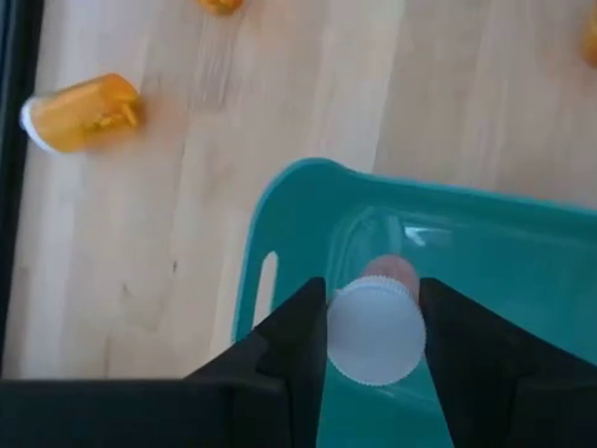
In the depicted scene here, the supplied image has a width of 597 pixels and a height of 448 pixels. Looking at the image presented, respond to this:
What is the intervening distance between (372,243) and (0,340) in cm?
34.5

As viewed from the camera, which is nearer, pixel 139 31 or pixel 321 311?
pixel 321 311

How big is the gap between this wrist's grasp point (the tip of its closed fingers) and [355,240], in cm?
13.7

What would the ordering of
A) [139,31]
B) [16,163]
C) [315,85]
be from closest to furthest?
1. [315,85]
2. [139,31]
3. [16,163]

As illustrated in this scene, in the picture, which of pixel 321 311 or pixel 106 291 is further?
pixel 106 291

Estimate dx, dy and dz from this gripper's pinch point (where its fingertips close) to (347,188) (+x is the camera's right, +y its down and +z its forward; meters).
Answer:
(0.004, -0.038, 0.095)

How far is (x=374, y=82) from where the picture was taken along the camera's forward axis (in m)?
0.24

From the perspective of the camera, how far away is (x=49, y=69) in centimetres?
35.0

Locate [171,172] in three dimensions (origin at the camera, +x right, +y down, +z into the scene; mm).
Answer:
(-92, -37, 302)

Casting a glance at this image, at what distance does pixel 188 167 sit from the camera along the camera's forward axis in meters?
0.30

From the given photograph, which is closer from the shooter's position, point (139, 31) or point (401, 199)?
point (401, 199)

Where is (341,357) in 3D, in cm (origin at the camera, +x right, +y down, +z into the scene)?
(1.1, 3.3, 9.8)

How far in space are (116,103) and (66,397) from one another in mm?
293

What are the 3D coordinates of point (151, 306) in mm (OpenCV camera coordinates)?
(-109, 62, 312)

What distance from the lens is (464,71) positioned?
8.62 inches

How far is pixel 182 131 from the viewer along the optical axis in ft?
0.98

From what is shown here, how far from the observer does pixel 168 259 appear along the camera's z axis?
0.30m

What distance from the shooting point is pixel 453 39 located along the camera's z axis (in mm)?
221

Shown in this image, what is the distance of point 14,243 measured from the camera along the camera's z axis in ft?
1.21

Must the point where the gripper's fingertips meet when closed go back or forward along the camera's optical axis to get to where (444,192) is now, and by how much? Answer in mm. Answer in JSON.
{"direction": "forward", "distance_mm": 70}

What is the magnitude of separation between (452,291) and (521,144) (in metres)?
0.15

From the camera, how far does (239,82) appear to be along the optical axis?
278 millimetres

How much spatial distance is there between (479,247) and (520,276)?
27 millimetres

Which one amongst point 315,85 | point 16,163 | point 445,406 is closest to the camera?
point 445,406

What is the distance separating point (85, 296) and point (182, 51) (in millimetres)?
206

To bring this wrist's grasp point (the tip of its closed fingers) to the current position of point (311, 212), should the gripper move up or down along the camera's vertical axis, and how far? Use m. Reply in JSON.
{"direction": "up", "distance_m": 0.026}

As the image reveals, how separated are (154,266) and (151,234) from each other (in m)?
0.02
